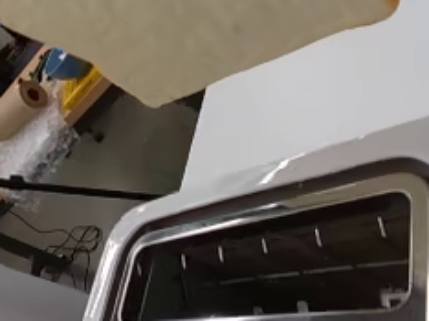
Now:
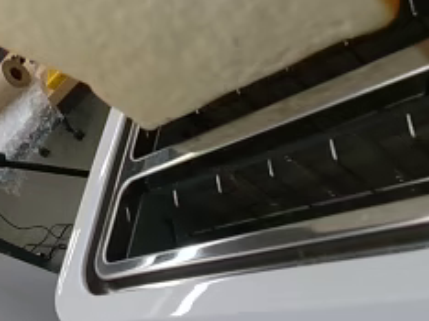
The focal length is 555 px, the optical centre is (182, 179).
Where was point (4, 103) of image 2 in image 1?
[22, 123]
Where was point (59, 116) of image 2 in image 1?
[75, 136]
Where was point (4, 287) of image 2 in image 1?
[24, 307]
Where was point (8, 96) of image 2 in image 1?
[25, 116]
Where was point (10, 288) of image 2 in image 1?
[29, 308]
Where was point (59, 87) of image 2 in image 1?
[75, 107]
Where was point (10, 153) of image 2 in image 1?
[28, 172]
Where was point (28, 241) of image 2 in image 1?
[50, 243]
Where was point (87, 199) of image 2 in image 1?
out of view
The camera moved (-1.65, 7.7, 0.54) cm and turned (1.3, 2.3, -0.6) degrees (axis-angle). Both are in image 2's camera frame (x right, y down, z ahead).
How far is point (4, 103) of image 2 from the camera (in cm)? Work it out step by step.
In image 1: (22, 123)
Lens distortion: small
Without the rotation = (22, 123) rotated by (-1.3, -2.3, 0.6) degrees = (-2, 133)
Disparity in y = 133 - 103 = 30 px
Pixels from centre = 133 - 179 = -46 px
Depth = (focal length * move down - pixels from centre * move ahead) / disparity = (555 * 7.7 - (-46) * 0.54) / 30 = (4273.5 - (-24.84)) / 30 = 4298.34 / 30 = 143.3 cm
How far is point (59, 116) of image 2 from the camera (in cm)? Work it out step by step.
In image 1: (75, 136)
Lens distortion: small
Without the rotation = (75, 136) rotated by (-1.3, -2.3, 0.6) degrees = (52, 147)
Disparity in y = 147 - 116 = 31 px
Pixels from centre = 147 - 179 = -32 px
Depth = (focal length * move down - pixels from centre * move ahead) / disparity = (555 * 7.7 - (-32) * 0.54) / 31 = (4273.5 - (-17.28)) / 31 = 4290.78 / 31 = 138.4 cm
